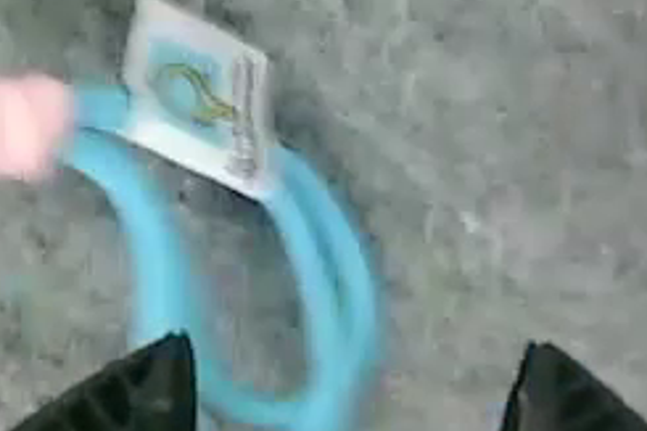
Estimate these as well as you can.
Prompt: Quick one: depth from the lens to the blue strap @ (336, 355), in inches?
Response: around 8.6 in

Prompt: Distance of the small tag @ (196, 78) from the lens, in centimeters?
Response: around 20.8 cm

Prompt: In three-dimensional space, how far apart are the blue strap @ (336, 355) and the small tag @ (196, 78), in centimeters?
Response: around 5.6 cm

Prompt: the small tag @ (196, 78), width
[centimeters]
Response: around 2.8 cm

